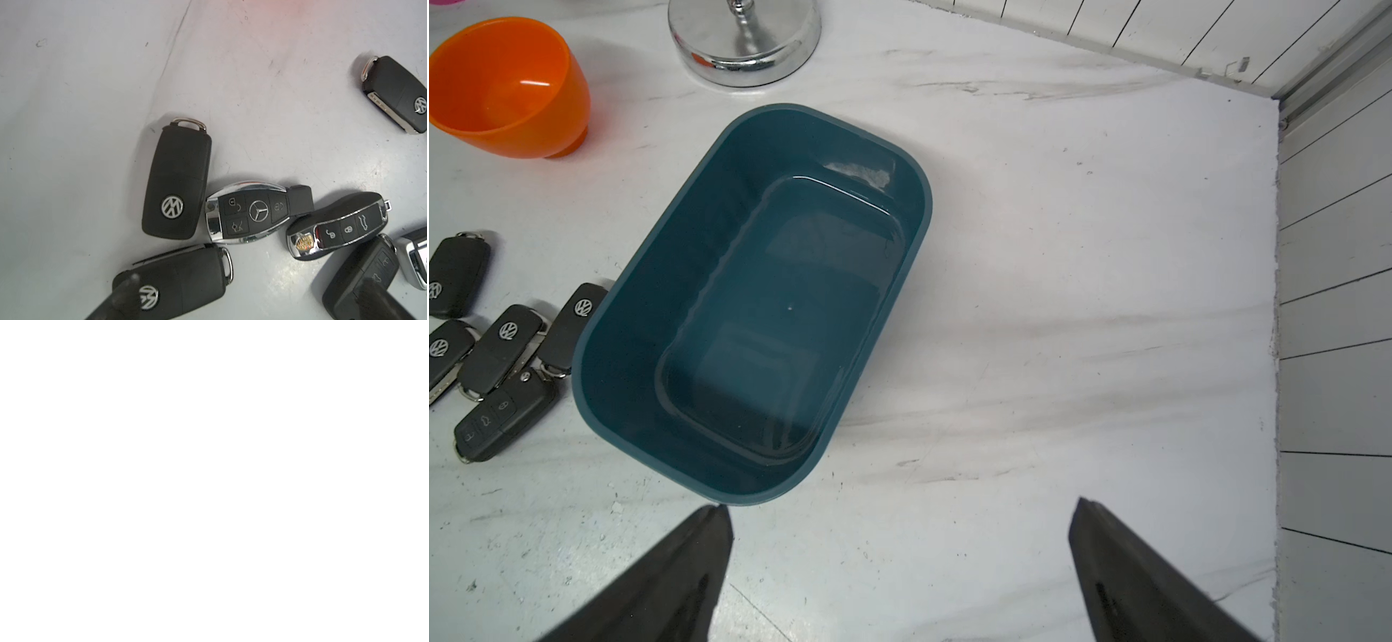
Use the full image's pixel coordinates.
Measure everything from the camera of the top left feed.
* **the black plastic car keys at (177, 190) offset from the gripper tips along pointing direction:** 60 mm
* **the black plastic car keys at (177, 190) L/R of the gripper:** left
